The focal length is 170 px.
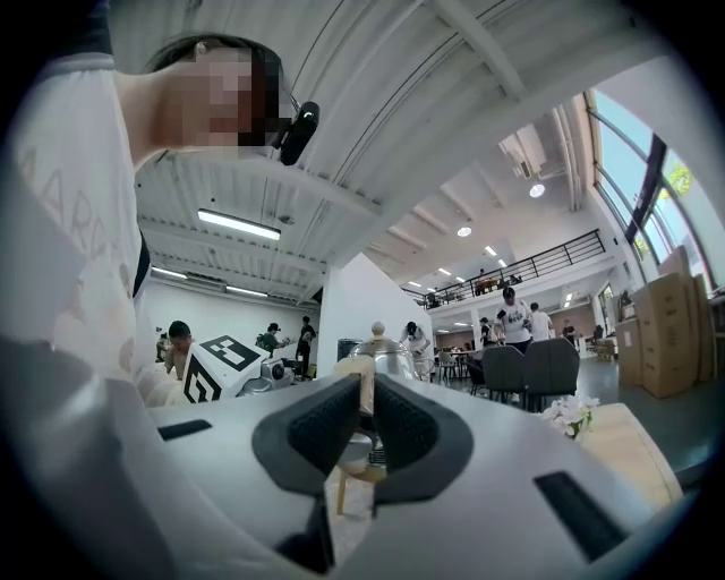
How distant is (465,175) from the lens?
4.166 metres

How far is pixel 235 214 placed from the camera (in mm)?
2219

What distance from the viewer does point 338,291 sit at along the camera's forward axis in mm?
3589

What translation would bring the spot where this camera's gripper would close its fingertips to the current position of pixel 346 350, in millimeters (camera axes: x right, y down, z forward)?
(-363, 1141, 3147)

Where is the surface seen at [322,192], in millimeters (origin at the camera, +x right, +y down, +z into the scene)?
(-482, -1112, 1752)

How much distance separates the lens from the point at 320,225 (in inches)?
100.82

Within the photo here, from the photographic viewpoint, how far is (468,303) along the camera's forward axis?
6.215 m

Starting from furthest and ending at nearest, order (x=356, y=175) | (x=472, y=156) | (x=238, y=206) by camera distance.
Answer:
(x=238, y=206) → (x=356, y=175) → (x=472, y=156)

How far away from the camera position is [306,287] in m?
4.816

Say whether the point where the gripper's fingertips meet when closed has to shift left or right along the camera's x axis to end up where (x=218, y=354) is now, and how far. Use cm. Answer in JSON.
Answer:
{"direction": "left", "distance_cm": 13.4}

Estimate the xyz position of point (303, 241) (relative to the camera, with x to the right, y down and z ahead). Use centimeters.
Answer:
(-111.9, -87.5, 293.4)

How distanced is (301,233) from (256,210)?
0.822 m

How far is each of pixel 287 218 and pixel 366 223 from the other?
41.90 inches

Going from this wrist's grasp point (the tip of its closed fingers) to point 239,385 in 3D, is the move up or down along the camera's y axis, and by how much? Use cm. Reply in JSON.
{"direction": "down", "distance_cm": 2.8}

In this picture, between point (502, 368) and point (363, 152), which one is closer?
point (502, 368)

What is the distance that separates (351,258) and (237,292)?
4286 mm

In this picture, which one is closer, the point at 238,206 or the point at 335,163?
the point at 335,163

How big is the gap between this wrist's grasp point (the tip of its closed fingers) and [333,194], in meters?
2.069

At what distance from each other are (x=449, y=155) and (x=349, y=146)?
3.211ft

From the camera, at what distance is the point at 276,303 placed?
16.937 ft

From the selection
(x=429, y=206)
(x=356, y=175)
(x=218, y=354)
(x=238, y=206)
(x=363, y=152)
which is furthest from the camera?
(x=429, y=206)

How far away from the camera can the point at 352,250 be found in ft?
9.137

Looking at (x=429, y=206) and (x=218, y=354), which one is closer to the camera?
(x=218, y=354)

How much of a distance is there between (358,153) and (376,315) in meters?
3.527

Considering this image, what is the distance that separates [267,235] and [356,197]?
1.330m

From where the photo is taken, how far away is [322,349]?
3.129 m

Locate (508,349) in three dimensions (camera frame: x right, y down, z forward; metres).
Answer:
(1.248, 0.518, 1.191)
